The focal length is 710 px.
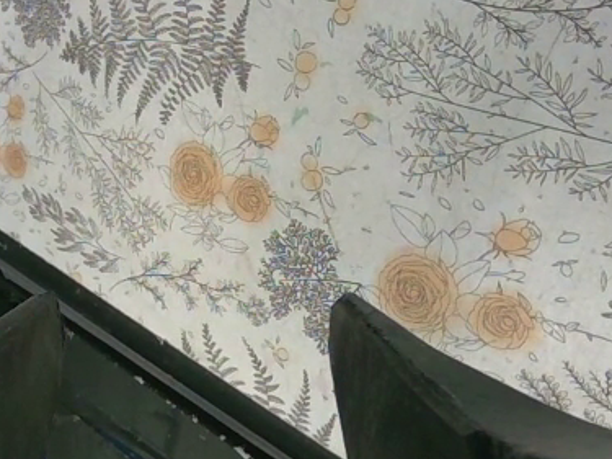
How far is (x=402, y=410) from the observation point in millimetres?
97

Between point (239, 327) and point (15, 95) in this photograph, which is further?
point (15, 95)

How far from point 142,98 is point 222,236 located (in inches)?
3.95

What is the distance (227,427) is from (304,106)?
0.208 m

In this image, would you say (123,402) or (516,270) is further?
(123,402)

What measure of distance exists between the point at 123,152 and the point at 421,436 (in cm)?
38.7

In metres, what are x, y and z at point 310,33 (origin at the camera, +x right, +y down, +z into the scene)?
(0.001, -0.100, 0.363)

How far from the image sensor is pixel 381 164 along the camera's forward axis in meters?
0.356

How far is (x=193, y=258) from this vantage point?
429mm

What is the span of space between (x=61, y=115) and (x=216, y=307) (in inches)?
6.96

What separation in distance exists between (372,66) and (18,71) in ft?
0.913

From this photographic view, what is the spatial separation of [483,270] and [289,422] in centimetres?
14.8

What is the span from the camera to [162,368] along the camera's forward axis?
0.463m

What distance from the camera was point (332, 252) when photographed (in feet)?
1.241

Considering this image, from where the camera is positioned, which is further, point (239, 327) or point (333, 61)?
point (239, 327)

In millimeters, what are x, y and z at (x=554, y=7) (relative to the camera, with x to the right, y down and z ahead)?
(100, -91, 306)

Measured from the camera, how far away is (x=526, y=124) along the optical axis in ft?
1.046

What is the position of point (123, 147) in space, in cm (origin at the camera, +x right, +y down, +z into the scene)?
(-11.9, -5.3, 44.4)

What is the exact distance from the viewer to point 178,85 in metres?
0.412

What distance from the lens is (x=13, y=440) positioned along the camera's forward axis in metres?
0.103

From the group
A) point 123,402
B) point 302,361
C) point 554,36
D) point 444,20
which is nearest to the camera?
point 554,36

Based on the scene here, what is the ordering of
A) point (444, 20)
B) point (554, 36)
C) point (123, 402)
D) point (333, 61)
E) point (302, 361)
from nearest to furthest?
point (554, 36)
point (444, 20)
point (333, 61)
point (302, 361)
point (123, 402)

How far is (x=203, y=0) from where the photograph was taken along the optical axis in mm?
393
